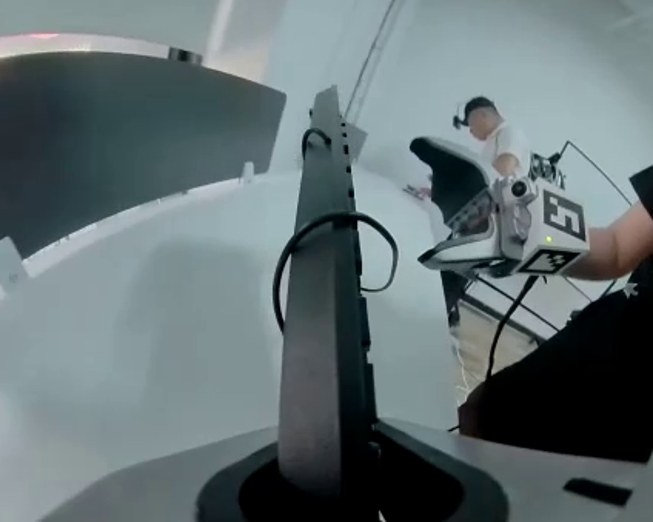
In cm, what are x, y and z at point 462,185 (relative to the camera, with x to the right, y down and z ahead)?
(16.2, -9.7, 25.6)

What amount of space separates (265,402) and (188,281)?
7.24 inches

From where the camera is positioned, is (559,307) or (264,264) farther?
(559,307)

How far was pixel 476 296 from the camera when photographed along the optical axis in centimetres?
199.2

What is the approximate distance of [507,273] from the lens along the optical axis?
21.2 cm

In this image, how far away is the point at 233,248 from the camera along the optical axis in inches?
14.35

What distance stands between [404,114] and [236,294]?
6.338ft

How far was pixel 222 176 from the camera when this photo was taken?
530mm

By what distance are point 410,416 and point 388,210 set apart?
2.764ft

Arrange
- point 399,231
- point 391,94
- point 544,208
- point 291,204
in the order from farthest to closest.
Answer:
point 391,94, point 399,231, point 291,204, point 544,208

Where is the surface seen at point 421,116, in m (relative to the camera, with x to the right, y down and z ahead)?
(0.697, -1.140, 1.617)

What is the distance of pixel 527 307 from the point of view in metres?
1.854

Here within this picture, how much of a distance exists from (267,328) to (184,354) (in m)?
0.094

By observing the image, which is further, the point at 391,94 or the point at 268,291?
the point at 391,94

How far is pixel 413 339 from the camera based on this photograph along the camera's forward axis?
0.324 metres

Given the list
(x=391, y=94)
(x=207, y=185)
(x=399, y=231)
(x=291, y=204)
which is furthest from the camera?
(x=391, y=94)

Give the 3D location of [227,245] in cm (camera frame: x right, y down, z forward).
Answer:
(-15.9, -2.8, 36.5)

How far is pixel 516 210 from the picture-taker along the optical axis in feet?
0.642

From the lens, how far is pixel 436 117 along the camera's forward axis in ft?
5.224

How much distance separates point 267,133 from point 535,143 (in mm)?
2100

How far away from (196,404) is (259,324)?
0.114 meters

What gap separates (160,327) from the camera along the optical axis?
20.9 centimetres

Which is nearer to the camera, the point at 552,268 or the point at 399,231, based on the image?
the point at 552,268
